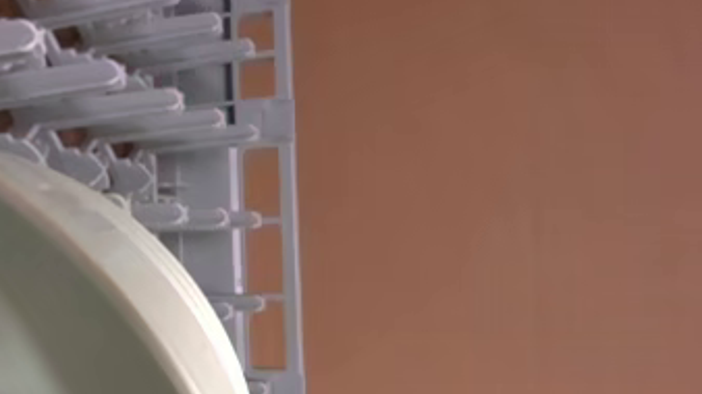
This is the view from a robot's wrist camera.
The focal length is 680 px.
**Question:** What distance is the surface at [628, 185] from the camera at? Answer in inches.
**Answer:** 22.0

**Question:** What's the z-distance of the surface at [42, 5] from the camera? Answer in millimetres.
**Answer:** 329

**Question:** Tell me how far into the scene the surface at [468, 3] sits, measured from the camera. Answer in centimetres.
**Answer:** 57.7

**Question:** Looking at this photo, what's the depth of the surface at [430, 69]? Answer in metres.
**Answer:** 0.582

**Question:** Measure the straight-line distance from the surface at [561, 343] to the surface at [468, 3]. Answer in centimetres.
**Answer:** 28.7

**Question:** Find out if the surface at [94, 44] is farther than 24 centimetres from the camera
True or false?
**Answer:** True.

